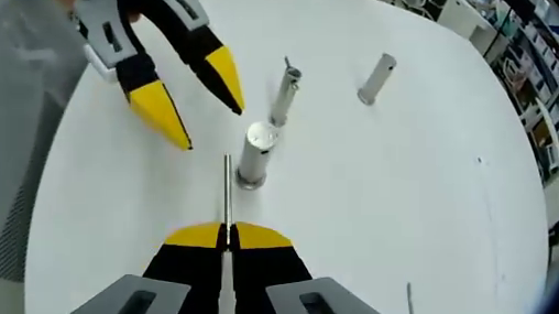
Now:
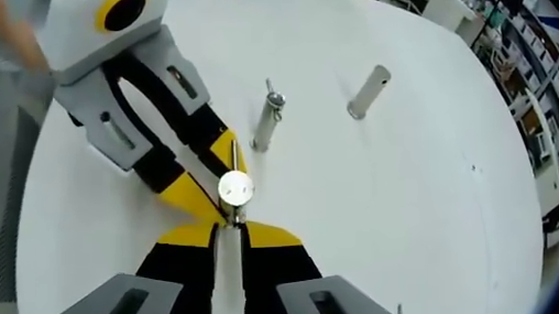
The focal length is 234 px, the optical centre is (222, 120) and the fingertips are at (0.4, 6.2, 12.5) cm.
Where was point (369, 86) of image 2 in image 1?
[378, 72]
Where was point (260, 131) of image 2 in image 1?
[278, 106]
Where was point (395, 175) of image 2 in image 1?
[404, 157]
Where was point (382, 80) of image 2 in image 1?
[389, 67]
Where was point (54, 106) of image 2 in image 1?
[80, 85]
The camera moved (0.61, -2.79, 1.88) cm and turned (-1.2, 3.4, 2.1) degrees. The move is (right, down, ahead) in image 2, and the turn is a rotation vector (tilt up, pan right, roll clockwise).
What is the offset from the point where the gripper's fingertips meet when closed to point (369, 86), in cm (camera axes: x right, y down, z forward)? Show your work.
Match in image 1: (378, 72)
Lens distortion: too large to triangulate
Depth by eye ~ 19.9 cm
Right of the camera ~ 14.7 cm
Down from the camera ~ -3.4 cm
From the fingertips = (right, down, depth) - fingertips = (14.7, -3.4, 19.9) - (0.4, 6.2, 12.5) = (14.3, -9.6, 7.4) cm
Between the fingers? no
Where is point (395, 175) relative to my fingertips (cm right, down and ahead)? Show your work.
Match in image 1: (404, 157)
Lens distortion: too large to triangulate
Depth by eye ~ 19.1 cm
Right of the camera ~ 18.1 cm
Down from the camera ~ 5.8 cm
From the fingertips = (right, down, depth) - fingertips = (18.1, 5.8, 19.1) - (0.4, 6.2, 12.5) = (17.7, -0.4, 6.6) cm
Between the fingers? no
